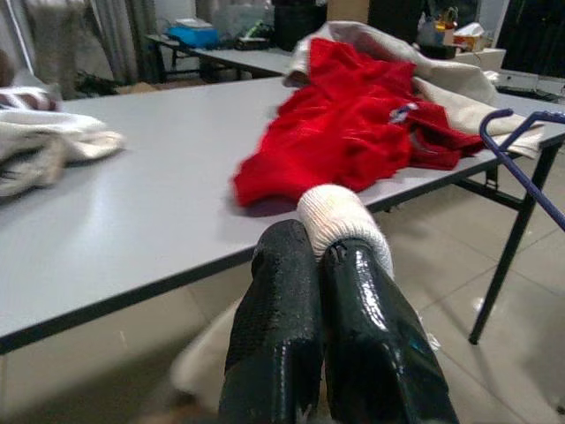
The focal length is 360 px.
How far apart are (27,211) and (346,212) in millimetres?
395

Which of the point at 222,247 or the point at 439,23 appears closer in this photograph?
the point at 222,247

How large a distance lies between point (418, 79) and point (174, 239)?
490mm

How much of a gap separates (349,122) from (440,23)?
1.256 metres

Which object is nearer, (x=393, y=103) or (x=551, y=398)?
(x=393, y=103)

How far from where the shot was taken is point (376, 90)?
1.645 ft

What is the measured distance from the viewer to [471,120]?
560 millimetres

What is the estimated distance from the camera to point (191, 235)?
335mm

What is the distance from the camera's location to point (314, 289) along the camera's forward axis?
0.066 meters

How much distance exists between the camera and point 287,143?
0.388m

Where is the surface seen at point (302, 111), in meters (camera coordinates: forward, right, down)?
(0.500, 0.021, -0.142)

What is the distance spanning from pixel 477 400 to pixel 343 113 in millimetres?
892

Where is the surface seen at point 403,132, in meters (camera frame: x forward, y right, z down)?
(0.449, 0.145, -0.102)

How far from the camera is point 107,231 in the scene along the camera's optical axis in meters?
0.337

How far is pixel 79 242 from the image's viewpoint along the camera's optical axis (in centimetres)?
32.2

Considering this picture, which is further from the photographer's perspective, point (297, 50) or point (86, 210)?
point (297, 50)

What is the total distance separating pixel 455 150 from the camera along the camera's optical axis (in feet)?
1.549

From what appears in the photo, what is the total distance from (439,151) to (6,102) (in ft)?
1.816

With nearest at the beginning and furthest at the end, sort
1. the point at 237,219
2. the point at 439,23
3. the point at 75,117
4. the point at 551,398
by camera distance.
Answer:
the point at 237,219 < the point at 75,117 < the point at 551,398 < the point at 439,23

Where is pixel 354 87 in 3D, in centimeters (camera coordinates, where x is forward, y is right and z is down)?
(56.4, 10.6, -19.8)

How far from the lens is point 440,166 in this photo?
46.6 centimetres

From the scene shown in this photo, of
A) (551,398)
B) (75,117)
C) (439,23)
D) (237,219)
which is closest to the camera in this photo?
(237,219)

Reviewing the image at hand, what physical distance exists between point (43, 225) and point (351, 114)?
0.350 metres
